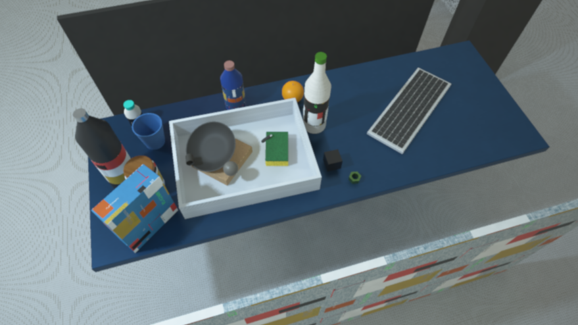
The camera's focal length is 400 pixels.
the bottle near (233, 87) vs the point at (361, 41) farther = The point at (361, 41)
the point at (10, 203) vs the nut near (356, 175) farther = The point at (10, 203)
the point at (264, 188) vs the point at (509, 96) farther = The point at (509, 96)
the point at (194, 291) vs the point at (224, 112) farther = The point at (194, 291)
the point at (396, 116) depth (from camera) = 1.3 metres
